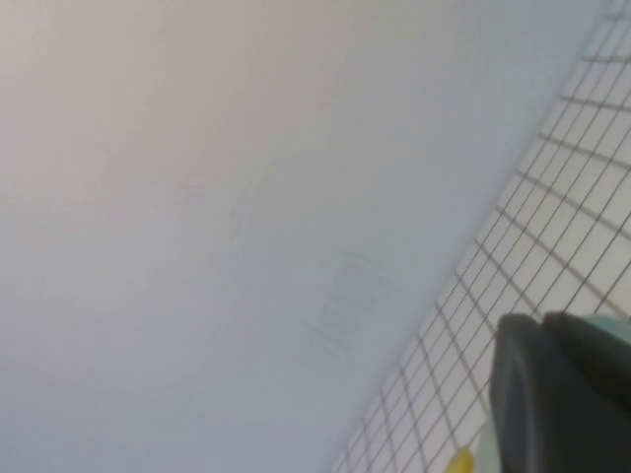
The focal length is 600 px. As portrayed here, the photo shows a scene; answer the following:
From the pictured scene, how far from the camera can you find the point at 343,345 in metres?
0.843

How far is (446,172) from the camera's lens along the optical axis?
0.771 m

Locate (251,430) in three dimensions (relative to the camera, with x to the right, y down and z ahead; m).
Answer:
(-0.088, 0.260, 0.861)

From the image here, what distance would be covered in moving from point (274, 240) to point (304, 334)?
0.476 ft

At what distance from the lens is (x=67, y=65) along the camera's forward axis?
670 mm

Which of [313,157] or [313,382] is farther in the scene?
[313,382]

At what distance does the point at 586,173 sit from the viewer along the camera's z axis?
23.99 inches

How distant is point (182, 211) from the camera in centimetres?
74.4

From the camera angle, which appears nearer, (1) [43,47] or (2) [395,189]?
(1) [43,47]

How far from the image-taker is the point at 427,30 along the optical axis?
0.707 metres

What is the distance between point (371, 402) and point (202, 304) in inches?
11.32

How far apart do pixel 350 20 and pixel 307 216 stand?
0.240 metres

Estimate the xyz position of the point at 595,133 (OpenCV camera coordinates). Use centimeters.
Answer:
(29.3, -12.1, 62.8)

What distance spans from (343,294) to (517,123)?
0.313 meters

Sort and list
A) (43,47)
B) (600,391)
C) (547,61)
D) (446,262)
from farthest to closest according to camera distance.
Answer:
(446,262), (547,61), (43,47), (600,391)

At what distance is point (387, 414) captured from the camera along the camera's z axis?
0.847 meters

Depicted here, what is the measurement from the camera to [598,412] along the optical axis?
0.081 metres

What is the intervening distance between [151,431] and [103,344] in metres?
0.150

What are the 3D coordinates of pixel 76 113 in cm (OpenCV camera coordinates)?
(-27.0, -15.5, 68.7)

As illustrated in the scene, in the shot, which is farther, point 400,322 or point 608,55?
point 400,322

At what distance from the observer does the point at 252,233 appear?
0.766 meters

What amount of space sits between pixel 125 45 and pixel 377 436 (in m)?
0.602

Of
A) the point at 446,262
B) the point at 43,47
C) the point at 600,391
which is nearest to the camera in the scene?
the point at 600,391
